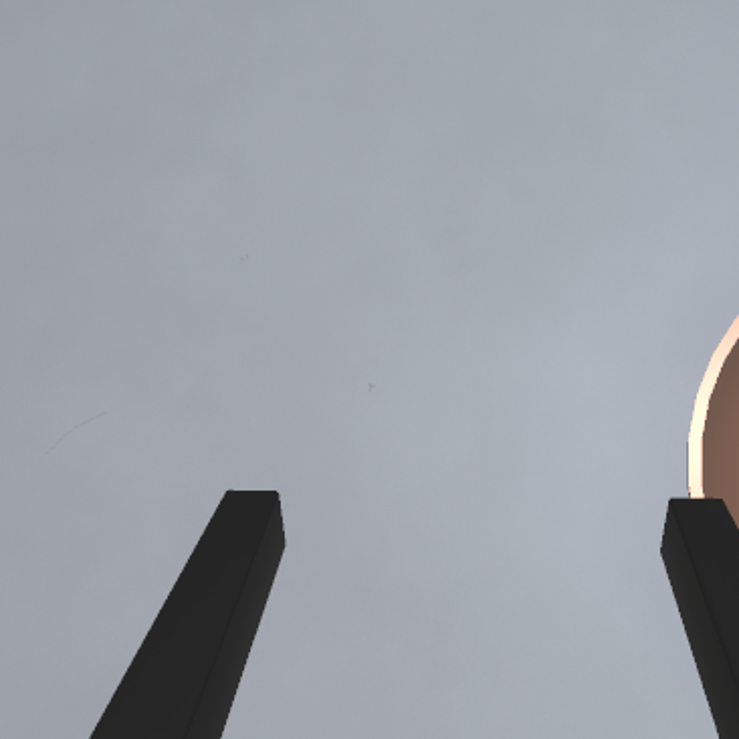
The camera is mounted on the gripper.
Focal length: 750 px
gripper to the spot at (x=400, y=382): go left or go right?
Left.
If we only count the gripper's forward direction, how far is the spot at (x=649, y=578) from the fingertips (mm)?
78 mm.
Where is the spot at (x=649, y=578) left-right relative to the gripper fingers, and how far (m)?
Right by 0.053 m.
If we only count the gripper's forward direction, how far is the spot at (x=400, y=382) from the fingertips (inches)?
4.9 in.
